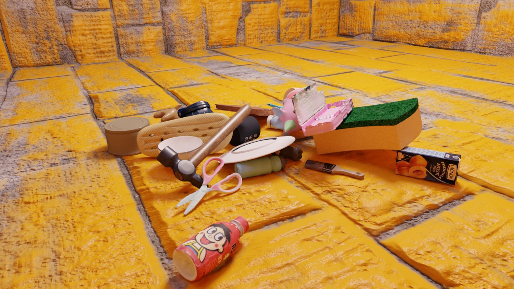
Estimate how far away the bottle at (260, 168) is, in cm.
88.5
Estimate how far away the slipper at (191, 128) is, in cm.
102.0
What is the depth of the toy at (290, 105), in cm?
109.6
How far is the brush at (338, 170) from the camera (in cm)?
89.0
